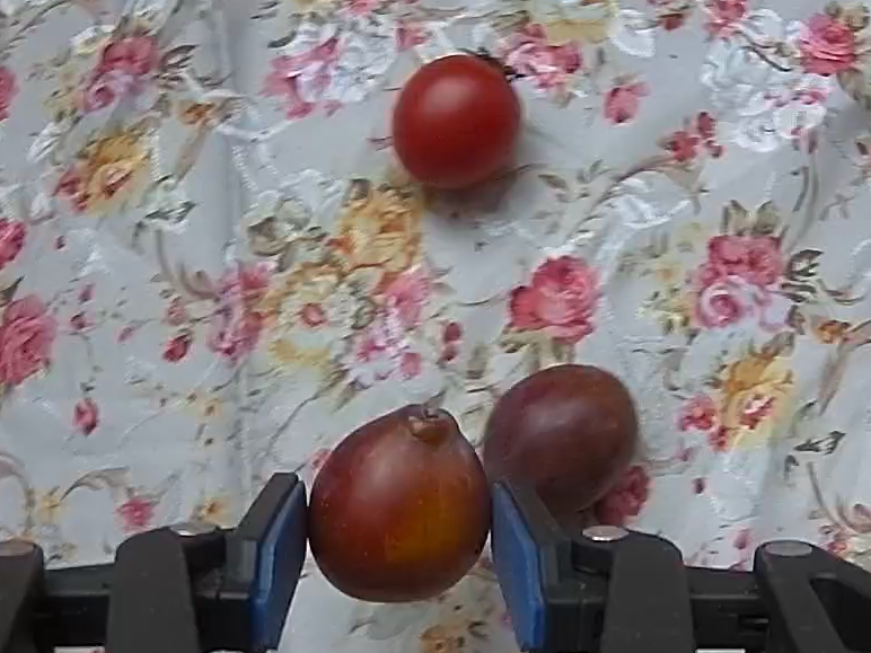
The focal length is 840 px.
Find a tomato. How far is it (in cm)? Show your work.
Location: (456, 121)
Edges: (456, 54), (456, 192)
Apparent span = 192 − 54 = 138 px
Real span ≈ 3.5 cm
Depth = focal length × real span ÷ apparent span = 840 × 3.5 ÷ 138 = 21.3 cm
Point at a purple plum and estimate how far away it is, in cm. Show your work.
Location: (563, 437)
Edges: (502, 395), (624, 470)
Apparent span = √((624 − 502)² + (470 − 395)²) = 143 px
Real span ≈ 3.3 cm
Depth = focal length × real span ÷ apparent span = 840 × 3.3 ÷ 143 = 19.4 cm
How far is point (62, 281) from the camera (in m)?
0.231
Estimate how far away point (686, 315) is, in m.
0.212
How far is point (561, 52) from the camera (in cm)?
23.0
